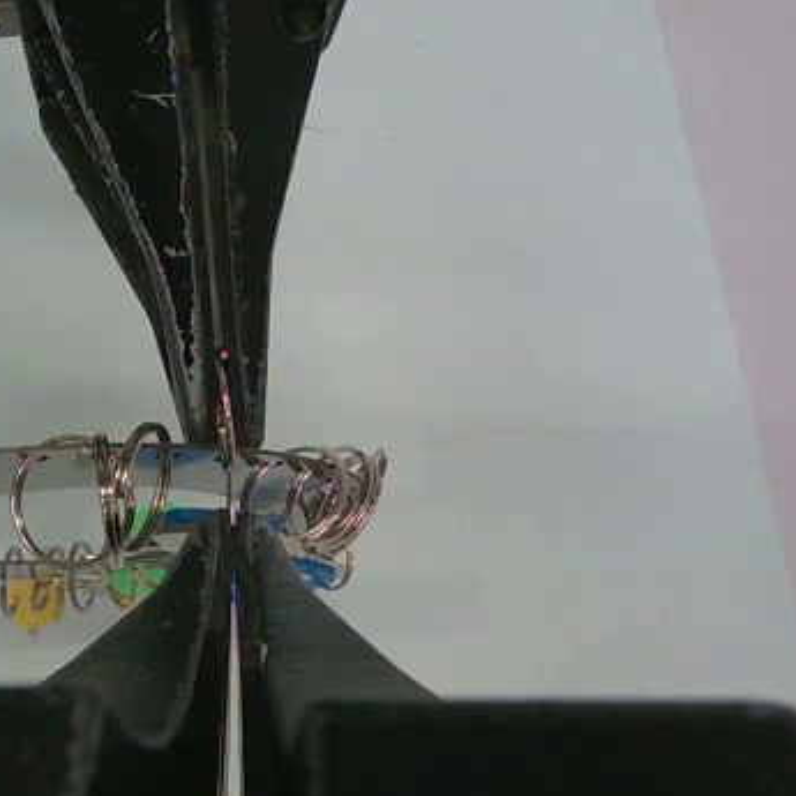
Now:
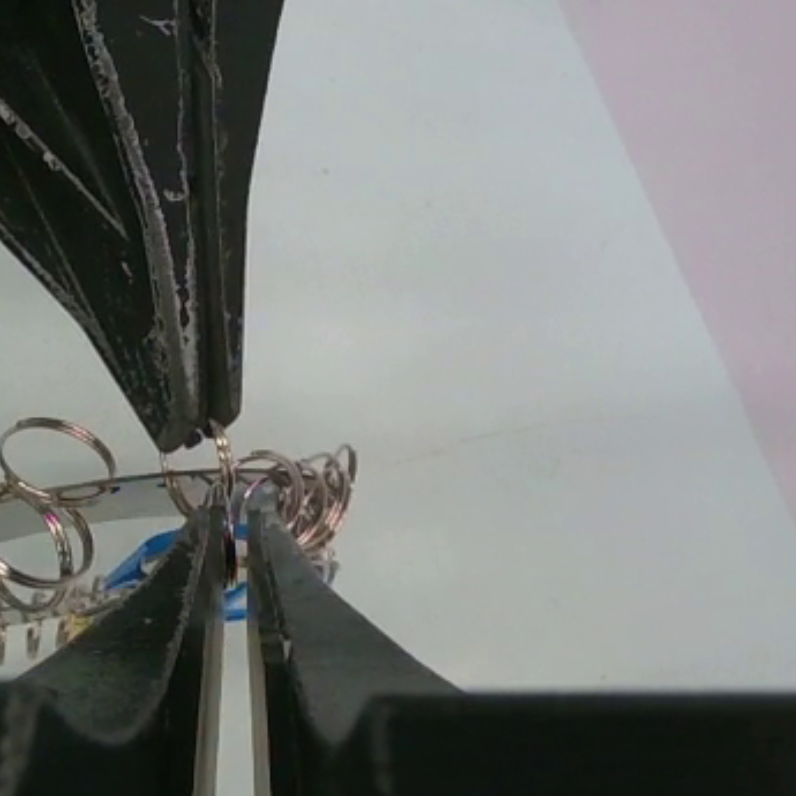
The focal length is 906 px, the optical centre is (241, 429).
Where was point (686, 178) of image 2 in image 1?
[748, 203]
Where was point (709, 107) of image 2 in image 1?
[787, 135]
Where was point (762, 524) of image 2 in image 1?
[755, 559]
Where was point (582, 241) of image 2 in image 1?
[634, 249]
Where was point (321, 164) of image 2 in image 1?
[392, 130]
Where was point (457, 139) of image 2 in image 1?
[530, 125]
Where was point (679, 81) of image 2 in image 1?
[761, 103]
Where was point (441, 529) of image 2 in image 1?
[449, 516]
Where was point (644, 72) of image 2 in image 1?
[728, 87]
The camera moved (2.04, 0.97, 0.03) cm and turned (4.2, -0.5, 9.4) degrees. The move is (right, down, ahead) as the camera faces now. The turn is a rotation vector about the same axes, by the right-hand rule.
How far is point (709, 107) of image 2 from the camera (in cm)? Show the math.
In image 1: (787, 135)
Lens distortion: too large to triangulate
Depth ~ 68.3 cm
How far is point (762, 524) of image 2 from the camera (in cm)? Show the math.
In image 1: (755, 559)
Lens distortion: small
Corrected for the turn = (755, 559) rotated by (-4.2, 0.5, -9.4) degrees = (791, 540)
Parallax in x = 791 - 762 = 29 px
Pixels from centre = 791 - 241 = 550 px
Depth = (focal length * move right - pixels from centre * move ahead) / parallax = (906 * 2.04 - 550 * 0.03) / 29 = (1848.24 - 16.5) / 29 = 1831.74 / 29 = 63.2 cm
